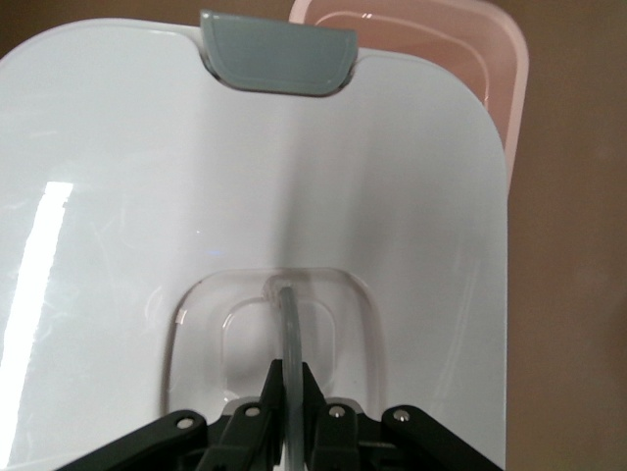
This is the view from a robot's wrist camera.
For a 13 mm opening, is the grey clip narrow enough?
no

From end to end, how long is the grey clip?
roughly 66 mm

